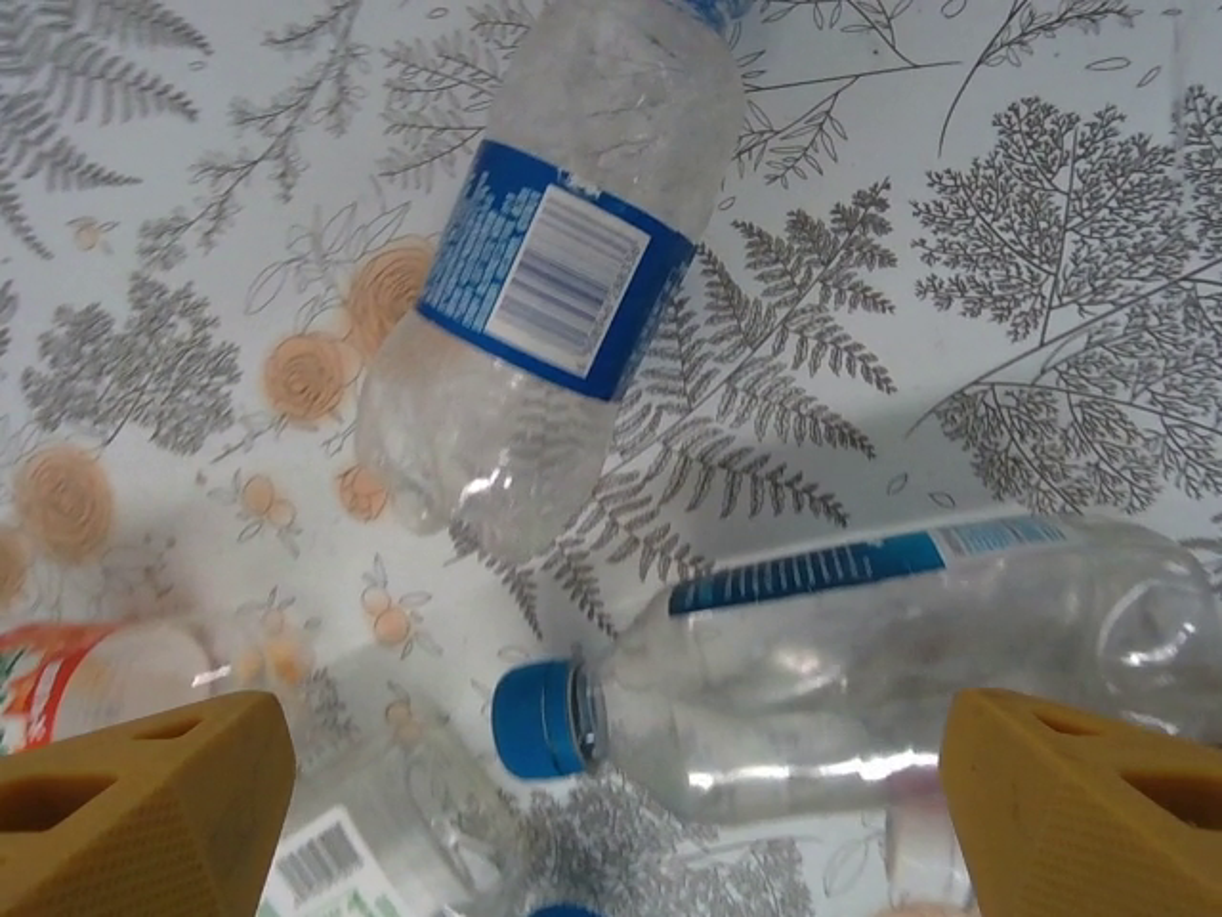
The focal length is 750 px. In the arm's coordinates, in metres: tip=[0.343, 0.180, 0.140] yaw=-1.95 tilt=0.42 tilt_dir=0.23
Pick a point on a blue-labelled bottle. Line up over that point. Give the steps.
Blue-labelled bottle: at (556, 268)
Spot straight below the gripper: (724, 528)
Offset right in the image ~ -0.029 m
Offset up in the image ~ 0.066 m
Image right, in the arm's axes = (cos(yaw), sin(yaw)) = (cos(-1.95), sin(-1.95)) = (-0.370, -0.929)
Image up, in the arm's axes = (-sin(yaw), cos(yaw)) = (0.929, -0.370)
Move = offset right * image right + offset up * image up = -0.029 * (-0.370, -0.929) + 0.066 * (0.929, -0.370) = (0.072, 0.003) m
Target = tip + move = (0.343, 0.180) + (0.072, 0.003) = (0.415, 0.183) m
Length of the move = sqrt(0.072**2 + 0.003**2) = 0.072 m
Lined up to begin with (within 0.02 m)? 0.072 >= 0.02, so no
